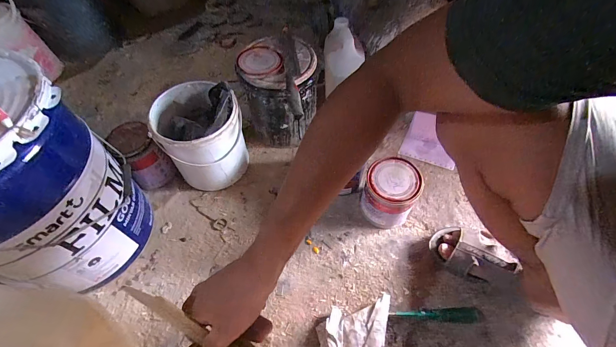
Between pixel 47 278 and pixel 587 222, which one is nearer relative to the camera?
pixel 587 222

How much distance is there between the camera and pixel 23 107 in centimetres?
37.8

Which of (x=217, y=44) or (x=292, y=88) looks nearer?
(x=292, y=88)

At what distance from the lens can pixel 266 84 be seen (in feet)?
2.034

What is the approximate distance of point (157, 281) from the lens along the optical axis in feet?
2.006

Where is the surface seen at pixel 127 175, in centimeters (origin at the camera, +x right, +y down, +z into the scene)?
(-37.3, 0.5, 60.8)

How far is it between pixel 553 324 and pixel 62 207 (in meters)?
0.857

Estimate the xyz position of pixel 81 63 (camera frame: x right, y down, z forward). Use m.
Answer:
(-0.852, -0.414, 1.105)

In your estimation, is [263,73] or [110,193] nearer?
[110,193]

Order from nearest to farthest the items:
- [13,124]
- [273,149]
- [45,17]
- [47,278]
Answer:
[13,124] < [47,278] < [273,149] < [45,17]

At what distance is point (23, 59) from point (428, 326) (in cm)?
79.9

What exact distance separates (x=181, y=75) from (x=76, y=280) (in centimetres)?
68.4

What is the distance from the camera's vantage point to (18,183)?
403 millimetres

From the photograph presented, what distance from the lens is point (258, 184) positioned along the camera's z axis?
2.414 ft

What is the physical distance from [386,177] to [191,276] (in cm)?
45.4

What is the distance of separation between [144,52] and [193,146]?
77.5cm

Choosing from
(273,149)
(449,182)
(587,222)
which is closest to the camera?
(587,222)

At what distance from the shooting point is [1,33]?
35.29 inches

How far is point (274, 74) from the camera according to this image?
2.052ft

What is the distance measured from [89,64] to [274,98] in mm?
921

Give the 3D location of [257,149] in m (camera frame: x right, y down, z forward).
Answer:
(-0.137, -0.066, 0.798)

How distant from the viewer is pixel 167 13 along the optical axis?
1130mm

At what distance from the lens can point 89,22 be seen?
100.8cm
